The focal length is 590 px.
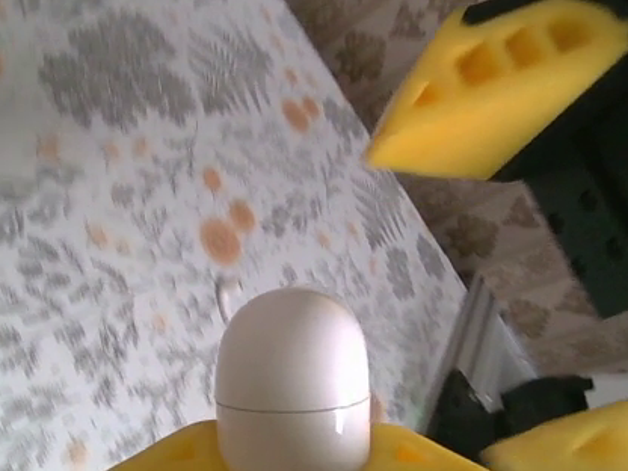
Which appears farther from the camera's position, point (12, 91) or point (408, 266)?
point (408, 266)

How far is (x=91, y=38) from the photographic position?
43.1 centimetres

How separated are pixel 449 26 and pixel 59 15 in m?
0.36

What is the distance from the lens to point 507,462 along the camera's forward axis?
0.371 feet

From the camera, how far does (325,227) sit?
0.57 m

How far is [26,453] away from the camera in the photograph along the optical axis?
0.914 feet

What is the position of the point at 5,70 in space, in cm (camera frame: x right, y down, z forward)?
(-19.5, -10.4, 36.0)

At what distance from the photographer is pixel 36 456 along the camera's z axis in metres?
0.28

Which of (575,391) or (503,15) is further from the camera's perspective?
(575,391)

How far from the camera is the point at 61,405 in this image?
0.30m

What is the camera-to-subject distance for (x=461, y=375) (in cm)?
65.1

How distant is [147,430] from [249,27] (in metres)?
0.44

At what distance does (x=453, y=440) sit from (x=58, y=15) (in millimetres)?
490

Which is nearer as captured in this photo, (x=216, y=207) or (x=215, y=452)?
(x=215, y=452)

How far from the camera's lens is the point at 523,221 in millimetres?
775

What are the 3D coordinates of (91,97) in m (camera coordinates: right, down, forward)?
(-0.157, -0.097, 0.407)

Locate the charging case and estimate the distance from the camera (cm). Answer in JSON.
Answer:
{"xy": [293, 366], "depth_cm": 7.3}

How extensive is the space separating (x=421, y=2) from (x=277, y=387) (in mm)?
719
